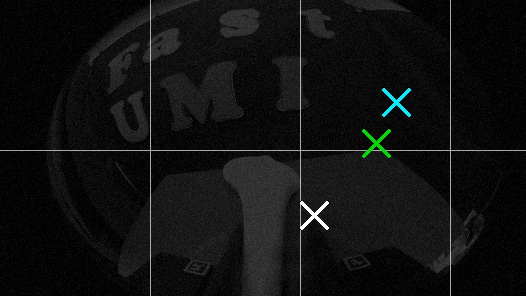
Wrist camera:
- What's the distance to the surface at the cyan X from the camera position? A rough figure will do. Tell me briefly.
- 65 cm or so.
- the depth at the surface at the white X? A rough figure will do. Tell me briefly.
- About 17 cm from the camera.
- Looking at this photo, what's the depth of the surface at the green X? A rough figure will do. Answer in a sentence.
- The depth is 88 cm.
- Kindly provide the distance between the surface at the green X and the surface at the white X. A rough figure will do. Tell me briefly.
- ~101 cm
